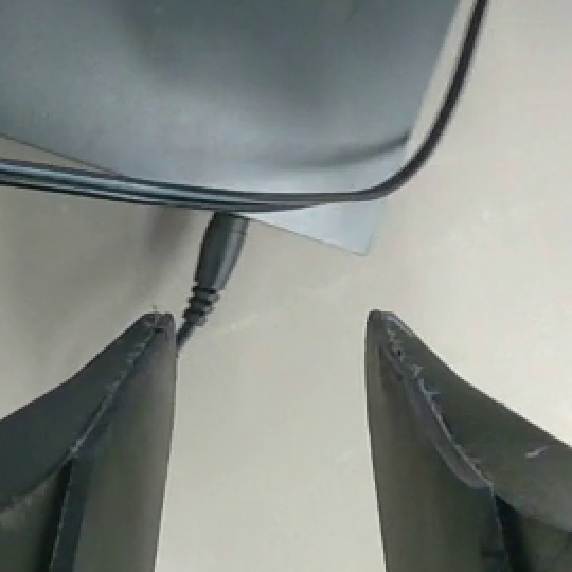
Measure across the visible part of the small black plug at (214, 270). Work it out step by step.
True size ≈ 2.7 cm
Opposite edges: (198, 327), (230, 215)
Apparent size = sqrt((230 - 198)^2 + (327 - 215)^2) = 116 px
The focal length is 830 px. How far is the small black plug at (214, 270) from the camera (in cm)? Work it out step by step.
Depth = focal length * true size / apparent size = 830 * 2.7 / 116 = 19.3 cm
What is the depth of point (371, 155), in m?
0.208
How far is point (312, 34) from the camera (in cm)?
19.3
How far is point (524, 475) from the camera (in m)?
0.078
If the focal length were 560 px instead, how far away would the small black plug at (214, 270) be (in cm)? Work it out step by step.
Depth = focal length * true size / apparent size = 560 * 2.7 / 116 = 13.0 cm
